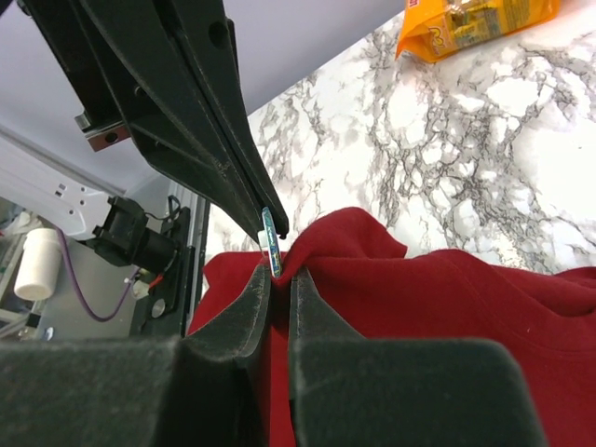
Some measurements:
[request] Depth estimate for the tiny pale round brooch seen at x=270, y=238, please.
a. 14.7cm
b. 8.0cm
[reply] a
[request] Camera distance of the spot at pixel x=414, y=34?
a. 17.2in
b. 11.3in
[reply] a
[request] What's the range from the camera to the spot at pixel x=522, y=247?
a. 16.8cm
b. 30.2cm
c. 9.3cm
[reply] b
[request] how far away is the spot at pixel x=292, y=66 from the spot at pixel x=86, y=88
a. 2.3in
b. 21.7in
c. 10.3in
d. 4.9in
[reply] b
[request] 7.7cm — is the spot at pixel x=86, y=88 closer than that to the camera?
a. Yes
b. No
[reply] b
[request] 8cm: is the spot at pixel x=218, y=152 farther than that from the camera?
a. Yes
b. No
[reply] a
